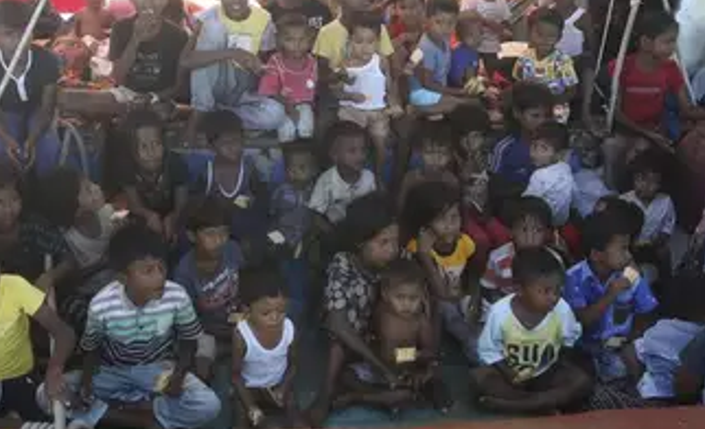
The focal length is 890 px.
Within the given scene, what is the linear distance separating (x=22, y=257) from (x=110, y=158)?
64 cm

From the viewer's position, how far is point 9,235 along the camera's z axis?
296 centimetres

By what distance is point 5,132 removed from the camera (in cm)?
334

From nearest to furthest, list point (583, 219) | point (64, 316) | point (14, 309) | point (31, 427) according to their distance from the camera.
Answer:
point (31, 427)
point (14, 309)
point (64, 316)
point (583, 219)

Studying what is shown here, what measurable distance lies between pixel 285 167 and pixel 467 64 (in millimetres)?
1299

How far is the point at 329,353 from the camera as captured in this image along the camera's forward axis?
10.2 feet

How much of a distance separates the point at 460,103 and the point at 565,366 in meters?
1.36

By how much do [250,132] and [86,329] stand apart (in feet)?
4.00

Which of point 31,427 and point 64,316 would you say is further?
point 64,316

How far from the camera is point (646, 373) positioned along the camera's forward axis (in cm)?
297

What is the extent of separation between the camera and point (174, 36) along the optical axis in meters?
3.96

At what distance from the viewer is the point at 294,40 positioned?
3.59 meters

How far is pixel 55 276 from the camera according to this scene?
2.99 meters

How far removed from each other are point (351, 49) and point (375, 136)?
402 mm

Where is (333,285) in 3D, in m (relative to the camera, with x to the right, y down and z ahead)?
(-0.07, 0.24, 3.12)

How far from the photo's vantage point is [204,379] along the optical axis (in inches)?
114

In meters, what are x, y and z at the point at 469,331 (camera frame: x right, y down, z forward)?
(0.41, 0.42, 3.33)

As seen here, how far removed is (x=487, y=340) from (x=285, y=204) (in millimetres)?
975

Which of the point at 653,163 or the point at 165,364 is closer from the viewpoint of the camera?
the point at 165,364

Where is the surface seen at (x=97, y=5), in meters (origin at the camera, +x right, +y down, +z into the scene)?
(-1.48, -1.22, 4.97)

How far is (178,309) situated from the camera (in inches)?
109

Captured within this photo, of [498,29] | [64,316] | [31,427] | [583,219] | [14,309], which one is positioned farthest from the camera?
[498,29]
